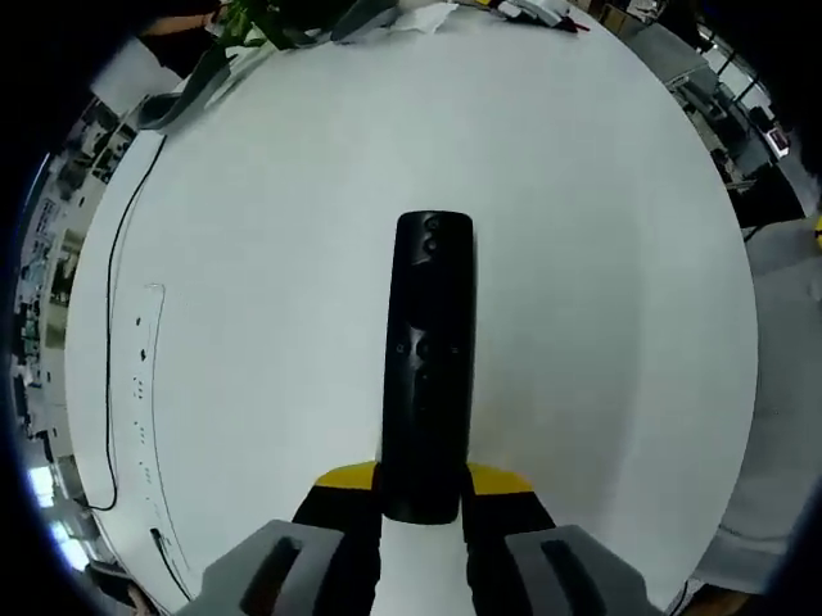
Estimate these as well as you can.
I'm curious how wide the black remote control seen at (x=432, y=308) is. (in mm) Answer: 35 mm
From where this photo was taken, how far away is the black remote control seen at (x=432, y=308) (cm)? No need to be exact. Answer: 11 cm
